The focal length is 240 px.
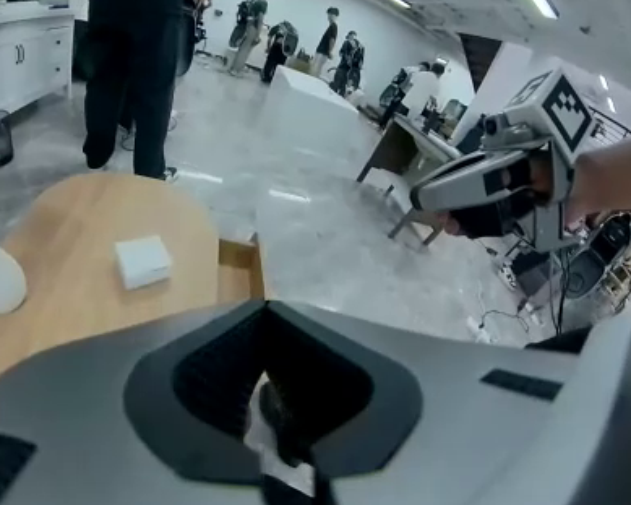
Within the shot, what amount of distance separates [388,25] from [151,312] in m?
6.331

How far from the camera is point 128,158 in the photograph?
1153 millimetres

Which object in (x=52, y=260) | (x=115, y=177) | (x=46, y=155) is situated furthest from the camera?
(x=46, y=155)

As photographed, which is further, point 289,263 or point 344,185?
point 344,185

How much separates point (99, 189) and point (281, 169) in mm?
1516

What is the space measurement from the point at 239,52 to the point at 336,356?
15.908 feet

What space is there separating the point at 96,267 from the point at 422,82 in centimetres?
489.8

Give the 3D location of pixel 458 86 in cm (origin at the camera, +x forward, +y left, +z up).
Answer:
(505.0, -386.2, 386.5)

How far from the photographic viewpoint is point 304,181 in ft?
6.274

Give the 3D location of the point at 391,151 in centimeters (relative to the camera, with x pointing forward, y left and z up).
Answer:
(212.3, -72.8, 88.4)

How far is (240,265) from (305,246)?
72.5cm

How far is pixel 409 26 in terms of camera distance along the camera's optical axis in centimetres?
396.2

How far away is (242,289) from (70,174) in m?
1.203

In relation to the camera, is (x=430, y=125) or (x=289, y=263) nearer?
(x=289, y=263)

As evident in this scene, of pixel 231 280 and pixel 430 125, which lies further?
pixel 430 125

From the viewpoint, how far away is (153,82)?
67.7 centimetres

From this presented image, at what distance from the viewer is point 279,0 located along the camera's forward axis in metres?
3.128

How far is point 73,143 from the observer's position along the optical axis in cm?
96.7

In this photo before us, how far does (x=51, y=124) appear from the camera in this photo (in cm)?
91.9

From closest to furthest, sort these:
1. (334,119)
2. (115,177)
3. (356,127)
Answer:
1. (115,177)
2. (334,119)
3. (356,127)

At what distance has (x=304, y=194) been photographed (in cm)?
179.2

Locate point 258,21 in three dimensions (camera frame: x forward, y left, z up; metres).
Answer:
(2.827, 0.793, 3.784)

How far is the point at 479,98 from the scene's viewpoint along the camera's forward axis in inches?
144.01
